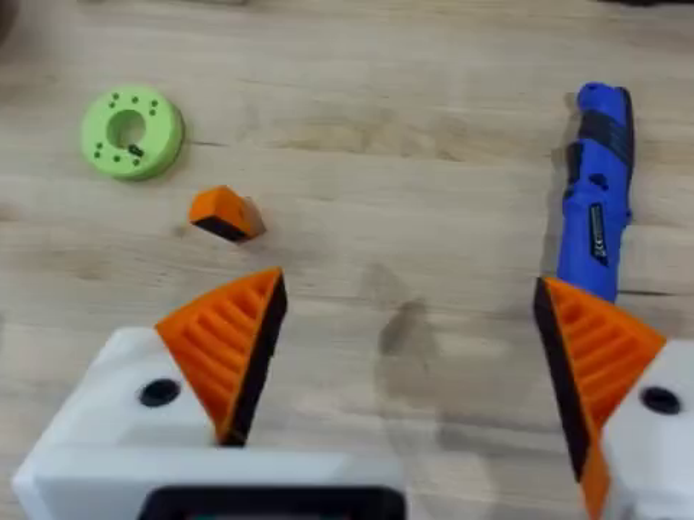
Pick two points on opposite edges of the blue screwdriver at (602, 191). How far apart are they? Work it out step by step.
Actual size ≈ 4.7 cm
Edge pixels: (567, 188), (627, 194)
Size in the image = √((627 − 567)² + (194 − 188)²) = 60 px
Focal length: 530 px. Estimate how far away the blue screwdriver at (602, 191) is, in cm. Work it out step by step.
Distance = focal length × actual size / size in the image = 530 × 4.7 / 60 = 41.5 cm
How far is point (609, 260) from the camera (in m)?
0.408
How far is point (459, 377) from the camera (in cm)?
44.4
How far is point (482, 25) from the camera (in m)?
0.493
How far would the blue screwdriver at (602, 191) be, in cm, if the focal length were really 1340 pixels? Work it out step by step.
Distance = focal length × actual size / size in the image = 1340 × 4.7 / 60 = 105.0 cm
